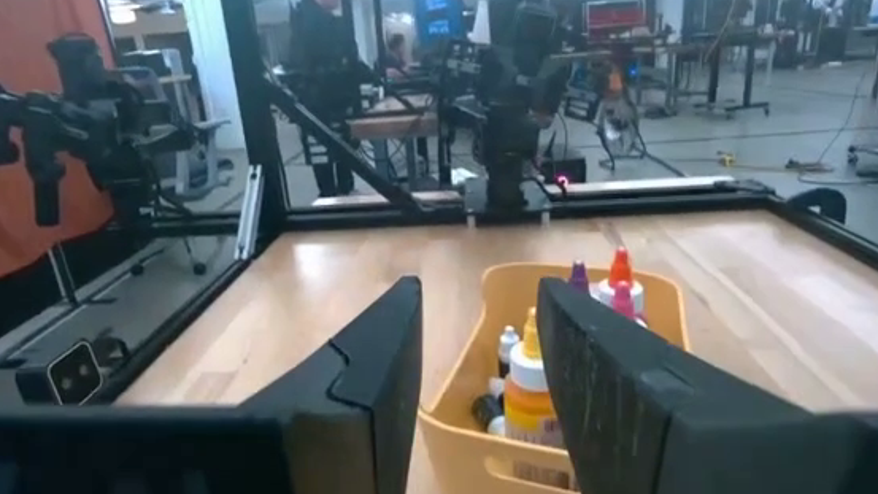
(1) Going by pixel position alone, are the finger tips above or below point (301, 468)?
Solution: above
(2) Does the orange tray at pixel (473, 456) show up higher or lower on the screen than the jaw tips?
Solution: lower
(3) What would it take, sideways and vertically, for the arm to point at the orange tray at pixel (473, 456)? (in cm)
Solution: right: 1.3 cm / down: 13.3 cm
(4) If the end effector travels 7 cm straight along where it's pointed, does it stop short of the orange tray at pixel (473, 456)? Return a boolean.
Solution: true
